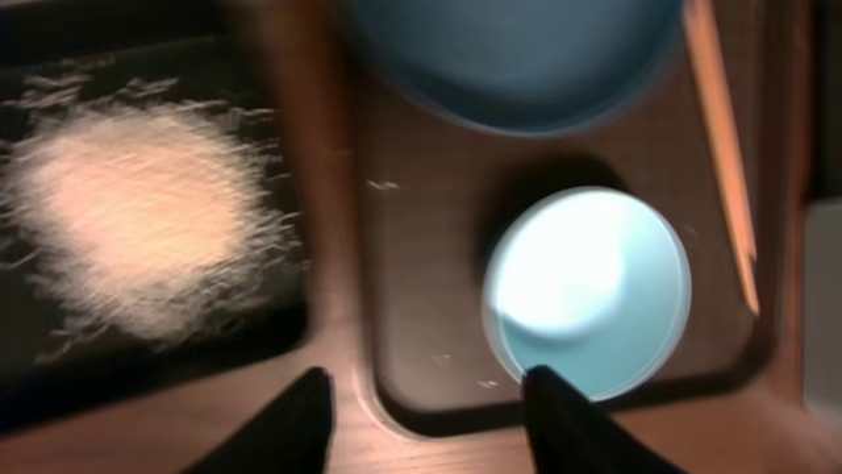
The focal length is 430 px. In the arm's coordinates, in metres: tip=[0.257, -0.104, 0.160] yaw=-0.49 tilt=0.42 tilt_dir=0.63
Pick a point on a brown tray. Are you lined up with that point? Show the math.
Brown tray: pixel (440, 170)
Where the gripper would land: (367, 270)
Offset right in the image ≈ 0.044 m
Offset up in the image ≈ 0.062 m
Image right, in the arm's axes = (cos(yaw), sin(yaw)) = (cos(-0.49), sin(-0.49)) = (0.882, -0.471)
Image up, in the arm's axes = (-sin(yaw), cos(yaw)) = (0.471, 0.882)
Move = offset right · image right + offset up · image up = 0.044 · (0.882, -0.471) + 0.062 · (0.471, 0.882) = (0.068, 0.034) m
Goal = tip + move = (0.257, -0.104) + (0.068, 0.034) = (0.325, -0.070) m
Length of the move = √(0.068² + 0.034²) = 0.076 m
Lined up (within 0.02 m)? 0.076 ≥ 0.02, so no
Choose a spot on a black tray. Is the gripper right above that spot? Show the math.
Black tray: pixel (119, 40)
Where the gripper would land: (367, 270)
Offset right in the image ≈ -0.132 m
Offset up in the image ≈ 0.127 m
Image right, in the arm's axes = (cos(yaw), sin(yaw)) = (cos(-0.49), sin(-0.49)) = (0.882, -0.471)
Image up, in the arm's axes = (-sin(yaw), cos(yaw)) = (0.471, 0.882)
Move = offset right · image right + offset up · image up = -0.132 · (0.882, -0.471) + 0.127 · (0.471, 0.882) = (-0.057, 0.174) m
Goal = tip + move = (0.257, -0.104) + (-0.057, 0.174) = (0.200, 0.070) m
Length of the move = √((-0.057)² + 0.174²) = 0.183 m
Lined up (within 0.02 m)? 0.183 ≥ 0.02, so no
